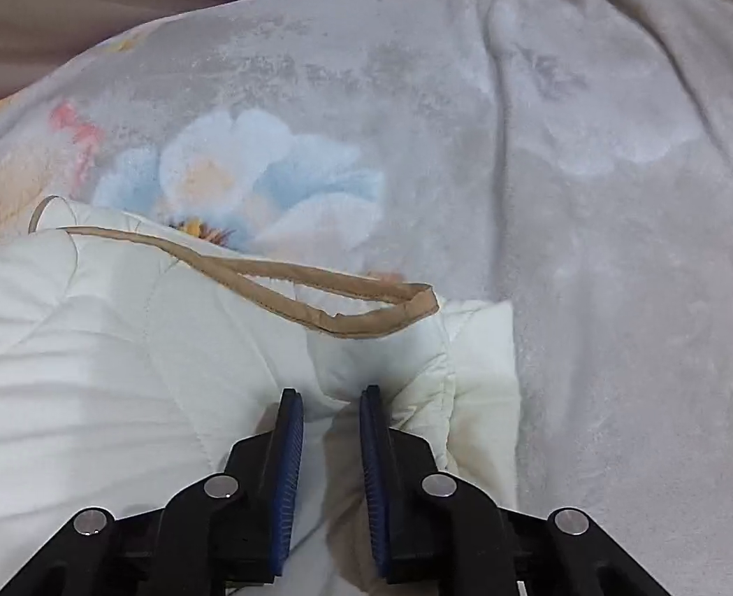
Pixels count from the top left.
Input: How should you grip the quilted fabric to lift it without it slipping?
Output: Pinch a fold firmly between your fingers
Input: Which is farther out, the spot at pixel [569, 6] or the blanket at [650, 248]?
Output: spot at pixel [569, 6]
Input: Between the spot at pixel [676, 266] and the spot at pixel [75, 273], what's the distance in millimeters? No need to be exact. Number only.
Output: 263
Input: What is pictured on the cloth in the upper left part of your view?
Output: A large printed flower
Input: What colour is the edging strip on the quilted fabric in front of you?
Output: Tan brown
